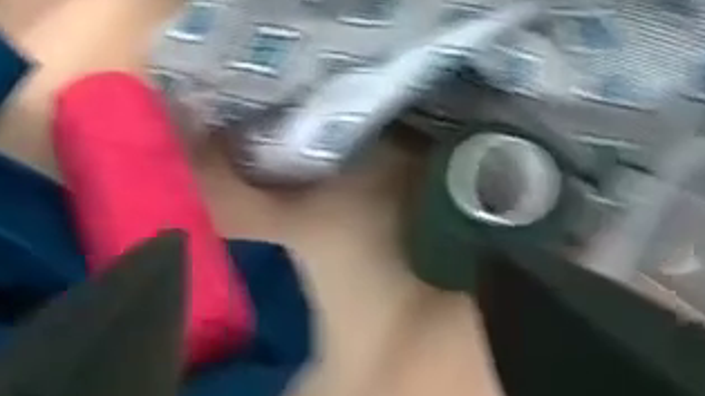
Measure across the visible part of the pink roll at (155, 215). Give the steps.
Physical span ≈ 4.2 cm
Edges: (82, 247), (199, 197)
Apparent span = √((199 − 82)² + (247 − 197)²) = 127 px
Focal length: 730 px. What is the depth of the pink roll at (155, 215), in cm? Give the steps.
Distance from the camera = focal length × physical span / apparent span = 730 × 4.2 / 127 = 24.1 cm
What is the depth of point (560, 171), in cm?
23.5
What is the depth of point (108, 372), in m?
0.069
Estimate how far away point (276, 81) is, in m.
0.265
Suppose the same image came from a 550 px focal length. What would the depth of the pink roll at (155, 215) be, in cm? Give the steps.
Distance from the camera = focal length × physical span / apparent span = 550 × 4.2 / 127 = 18.2 cm
